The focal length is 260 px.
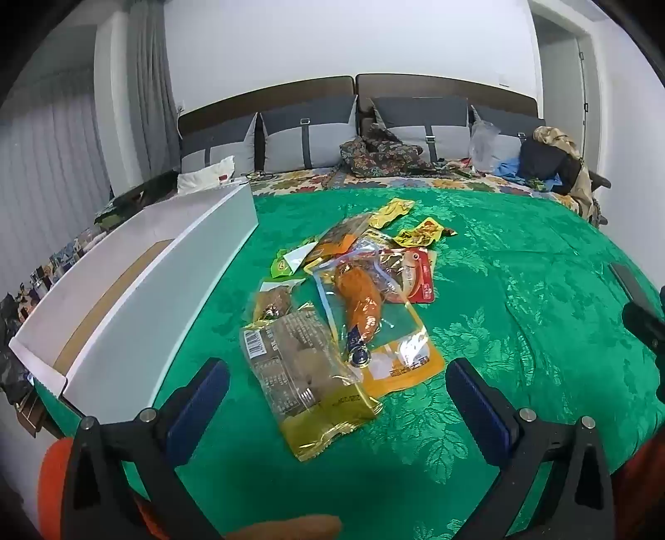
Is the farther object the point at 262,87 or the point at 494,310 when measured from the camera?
the point at 262,87

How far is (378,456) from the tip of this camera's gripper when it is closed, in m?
0.10

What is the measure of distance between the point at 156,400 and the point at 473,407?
11.16 inches

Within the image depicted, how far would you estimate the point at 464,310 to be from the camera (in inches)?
10.62

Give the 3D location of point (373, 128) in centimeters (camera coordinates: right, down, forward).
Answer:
(20.7, -86.3, 121.7)

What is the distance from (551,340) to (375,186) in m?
0.85

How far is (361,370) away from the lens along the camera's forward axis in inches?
8.84

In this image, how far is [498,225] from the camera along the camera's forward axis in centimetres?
44.2

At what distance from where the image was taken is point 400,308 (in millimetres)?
253

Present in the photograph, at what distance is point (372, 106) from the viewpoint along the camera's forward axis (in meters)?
1.23

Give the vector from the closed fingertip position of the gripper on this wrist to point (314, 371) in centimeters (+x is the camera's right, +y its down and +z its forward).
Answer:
(-1.5, 2.6, 4.3)

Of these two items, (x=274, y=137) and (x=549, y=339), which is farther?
(x=274, y=137)

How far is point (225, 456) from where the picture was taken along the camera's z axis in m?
0.16

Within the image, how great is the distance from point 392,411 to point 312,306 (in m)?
0.12

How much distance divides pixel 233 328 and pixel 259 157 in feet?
4.56

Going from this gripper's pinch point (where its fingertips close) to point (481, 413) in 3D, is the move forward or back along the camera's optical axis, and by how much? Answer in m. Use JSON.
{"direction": "back", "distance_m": 0.059}

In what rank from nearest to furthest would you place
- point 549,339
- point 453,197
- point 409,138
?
point 549,339 < point 453,197 < point 409,138

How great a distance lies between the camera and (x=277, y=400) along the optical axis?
6.49 inches

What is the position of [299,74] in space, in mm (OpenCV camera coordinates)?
(-232, -1325, 1191)

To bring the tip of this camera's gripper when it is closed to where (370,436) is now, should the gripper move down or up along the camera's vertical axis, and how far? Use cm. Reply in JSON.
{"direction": "down", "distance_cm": 8.3}

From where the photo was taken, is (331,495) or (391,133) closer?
(331,495)

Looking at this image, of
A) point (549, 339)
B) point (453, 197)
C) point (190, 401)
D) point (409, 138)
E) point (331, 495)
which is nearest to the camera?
point (190, 401)

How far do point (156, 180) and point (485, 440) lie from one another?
6.393 feet

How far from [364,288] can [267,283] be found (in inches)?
5.87

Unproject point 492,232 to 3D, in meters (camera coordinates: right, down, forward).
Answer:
(0.298, -0.101, 0.417)

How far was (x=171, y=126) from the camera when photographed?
133.5 centimetres

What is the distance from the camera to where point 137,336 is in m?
0.19
